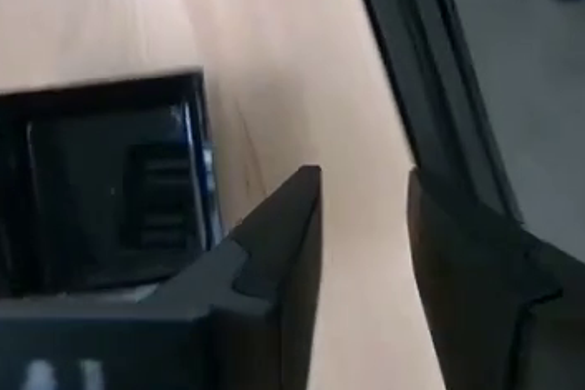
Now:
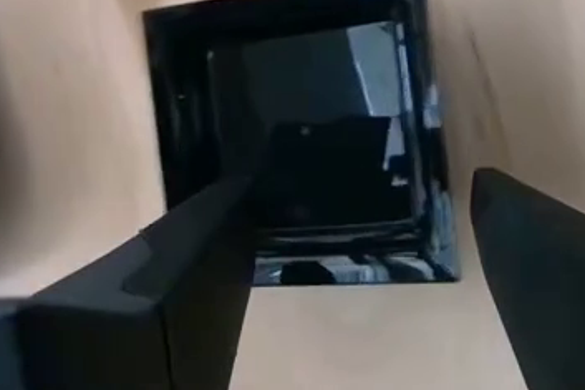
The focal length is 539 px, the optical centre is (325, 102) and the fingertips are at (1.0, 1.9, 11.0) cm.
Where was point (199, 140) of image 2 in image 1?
[17, 198]
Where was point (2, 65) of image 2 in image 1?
out of view
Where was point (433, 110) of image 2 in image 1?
[212, 176]
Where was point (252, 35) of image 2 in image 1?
[67, 116]
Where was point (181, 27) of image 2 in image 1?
[4, 112]
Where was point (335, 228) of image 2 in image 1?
[142, 266]
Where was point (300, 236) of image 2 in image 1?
[114, 274]
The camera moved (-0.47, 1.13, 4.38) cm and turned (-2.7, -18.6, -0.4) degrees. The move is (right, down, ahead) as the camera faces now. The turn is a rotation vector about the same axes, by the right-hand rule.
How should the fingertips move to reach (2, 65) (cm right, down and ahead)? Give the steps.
Same point in image 1: out of view, so can't triangulate
Depth by eye ≈ 15.1 cm
Right of the camera ≈ -9.2 cm
Down from the camera ≈ -1.0 cm
From the fingertips = (right, down, depth) − fingertips = (-9.2, -1.0, 15.1) − (1.0, 1.9, 11.0) = (-10.2, -2.9, 4.1) cm
Would closing now pinch that exact spot? no
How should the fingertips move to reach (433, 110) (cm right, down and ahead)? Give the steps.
Same point in image 1: (212, 176)
Lens distortion: small
Corrected for the turn = (212, 176) rotated by (2.7, 18.6, 0.4) degrees = (389, 149)
Disparity in x = 389 − 433 = -44 px
Pixels from centre = 389 − 325 = 64 px
Depth = (focal length × move right − pixels from centre × move ahead) / disparity = (539 × (-0.47) − 64 × 4.38) / (-44) = (-253.33 − 280.32) / (-44) = -533.65 / (-44) = 12.1 cm
Right of the camera = (x − centre x) × depth / focal length = (433 − 325) × 12.1 / 539 = 2.4 cm
Down from the camera = (y − centre y) × depth / focal length = (110 − 102) × 12.1 / 539 = 0.2 cm
From the fingertips = (right, down, depth) − fingertips = (2.4, 0.2, 12.1) − (1.0, 1.9, 11.0) = (1.4, -1.7, 1.1) cm
Would closing now pinch that exact spot? no
